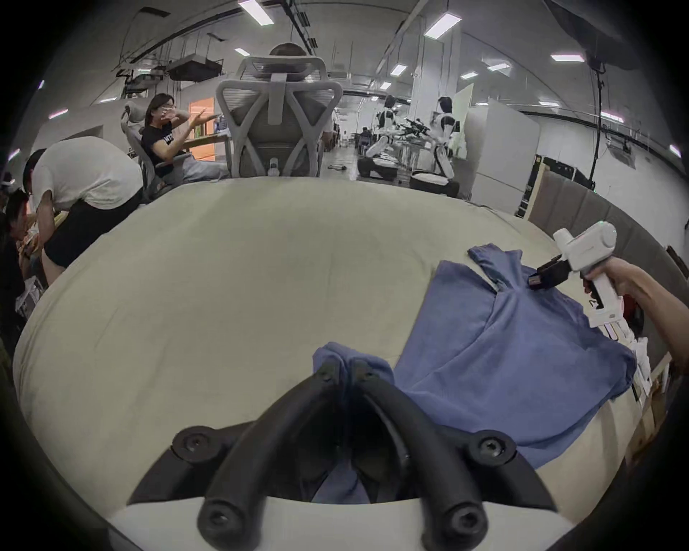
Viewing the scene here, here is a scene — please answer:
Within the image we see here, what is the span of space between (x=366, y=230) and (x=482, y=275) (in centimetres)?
25.4

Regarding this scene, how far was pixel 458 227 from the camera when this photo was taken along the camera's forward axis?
1.709 feet

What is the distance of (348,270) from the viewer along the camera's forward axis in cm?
30.6

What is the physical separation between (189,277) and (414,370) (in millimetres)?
327

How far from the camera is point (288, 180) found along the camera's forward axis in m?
0.76

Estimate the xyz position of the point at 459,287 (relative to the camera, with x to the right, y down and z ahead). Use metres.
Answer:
(0.179, 0.018, 0.288)

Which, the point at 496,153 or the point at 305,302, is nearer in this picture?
the point at 305,302

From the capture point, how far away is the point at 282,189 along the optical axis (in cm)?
64.5

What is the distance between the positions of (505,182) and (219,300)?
139.78 inches

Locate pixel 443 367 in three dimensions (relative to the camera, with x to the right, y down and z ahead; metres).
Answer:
(0.095, 0.089, 0.170)

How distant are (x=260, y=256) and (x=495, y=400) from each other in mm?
370

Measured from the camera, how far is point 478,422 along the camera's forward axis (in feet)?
0.41

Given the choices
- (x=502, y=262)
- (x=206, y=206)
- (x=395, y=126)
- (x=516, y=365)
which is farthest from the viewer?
(x=395, y=126)

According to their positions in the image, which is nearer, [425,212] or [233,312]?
[233,312]

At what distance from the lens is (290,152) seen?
2.661 ft

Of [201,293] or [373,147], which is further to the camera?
[373,147]

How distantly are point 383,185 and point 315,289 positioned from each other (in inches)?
28.45

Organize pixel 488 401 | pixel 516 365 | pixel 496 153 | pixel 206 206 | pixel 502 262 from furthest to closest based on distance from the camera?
1. pixel 496 153
2. pixel 206 206
3. pixel 502 262
4. pixel 516 365
5. pixel 488 401

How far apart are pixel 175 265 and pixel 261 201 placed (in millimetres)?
333

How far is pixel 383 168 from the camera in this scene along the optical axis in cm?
308.6

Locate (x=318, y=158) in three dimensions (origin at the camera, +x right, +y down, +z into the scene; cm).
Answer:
(-15.5, -67.8, 104.6)

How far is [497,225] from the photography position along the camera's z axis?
0.63 meters

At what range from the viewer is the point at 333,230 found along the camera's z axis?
41.1 centimetres
